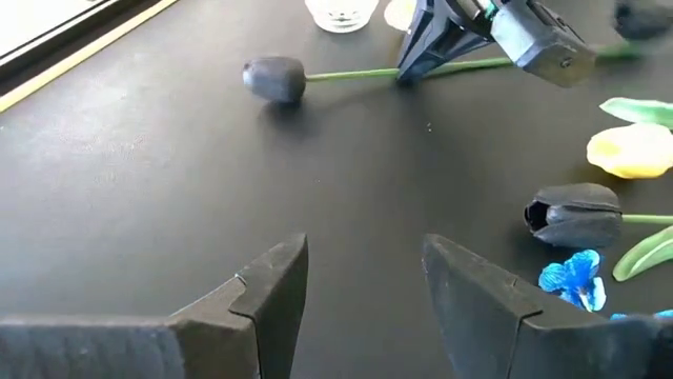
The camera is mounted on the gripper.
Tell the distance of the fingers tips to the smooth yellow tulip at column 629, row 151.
178 mm
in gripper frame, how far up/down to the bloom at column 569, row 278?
41 mm down
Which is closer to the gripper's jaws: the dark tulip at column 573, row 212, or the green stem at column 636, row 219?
the dark tulip
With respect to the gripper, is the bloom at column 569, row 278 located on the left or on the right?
right
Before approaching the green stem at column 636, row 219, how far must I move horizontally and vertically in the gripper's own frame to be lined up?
158 mm to the right, 24 mm down
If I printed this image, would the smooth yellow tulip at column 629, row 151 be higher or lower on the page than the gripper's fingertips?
higher
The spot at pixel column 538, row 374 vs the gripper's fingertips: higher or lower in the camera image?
lower
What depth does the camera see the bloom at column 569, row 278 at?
165 mm
